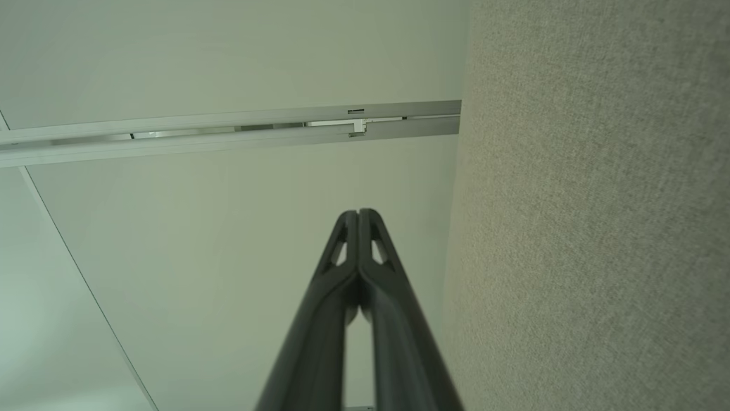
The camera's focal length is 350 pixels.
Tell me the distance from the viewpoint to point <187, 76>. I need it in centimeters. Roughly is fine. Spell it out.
sixty centimetres

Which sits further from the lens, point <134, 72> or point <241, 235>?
point <241, 235>

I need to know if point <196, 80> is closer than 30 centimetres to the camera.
no

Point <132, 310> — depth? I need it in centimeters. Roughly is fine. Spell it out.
eighty-three centimetres

